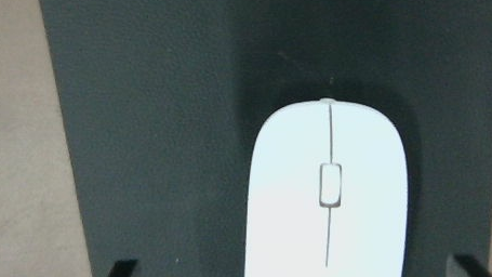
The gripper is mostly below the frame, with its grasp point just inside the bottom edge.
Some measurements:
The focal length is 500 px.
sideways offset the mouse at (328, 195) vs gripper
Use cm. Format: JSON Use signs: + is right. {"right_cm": 1.4}
